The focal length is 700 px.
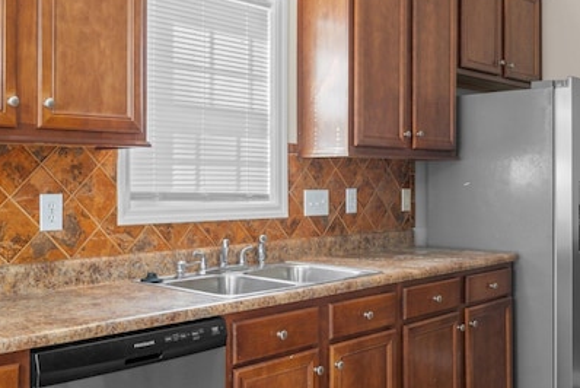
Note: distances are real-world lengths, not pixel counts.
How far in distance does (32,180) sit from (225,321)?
0.82 m

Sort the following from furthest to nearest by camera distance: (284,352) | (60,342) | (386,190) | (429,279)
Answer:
(386,190) → (429,279) → (284,352) → (60,342)

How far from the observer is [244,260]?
3.01m

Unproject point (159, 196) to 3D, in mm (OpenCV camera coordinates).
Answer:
(-522, 8, 2808)

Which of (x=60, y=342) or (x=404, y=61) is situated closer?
(x=60, y=342)

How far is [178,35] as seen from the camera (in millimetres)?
2859

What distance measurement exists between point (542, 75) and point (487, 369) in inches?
80.2

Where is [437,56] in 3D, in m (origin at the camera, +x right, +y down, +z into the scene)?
(0.75, -0.70, 3.53)

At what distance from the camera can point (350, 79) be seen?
309 centimetres

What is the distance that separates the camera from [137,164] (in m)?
2.72

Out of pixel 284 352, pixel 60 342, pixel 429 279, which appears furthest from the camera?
pixel 429 279

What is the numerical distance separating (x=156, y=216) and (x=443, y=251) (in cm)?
163

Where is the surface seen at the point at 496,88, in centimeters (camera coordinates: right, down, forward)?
(130, -67, 441)

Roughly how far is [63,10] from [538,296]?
8.65ft

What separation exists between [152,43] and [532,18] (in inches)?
103

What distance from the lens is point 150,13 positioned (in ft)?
9.02

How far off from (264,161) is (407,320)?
953mm

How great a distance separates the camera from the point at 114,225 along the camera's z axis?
260 centimetres

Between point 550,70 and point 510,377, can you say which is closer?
point 510,377

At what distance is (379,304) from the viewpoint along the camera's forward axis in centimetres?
277

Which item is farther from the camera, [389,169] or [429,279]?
[389,169]

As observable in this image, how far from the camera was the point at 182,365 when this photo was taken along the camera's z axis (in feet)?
6.69

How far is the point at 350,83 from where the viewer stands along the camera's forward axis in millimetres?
3095
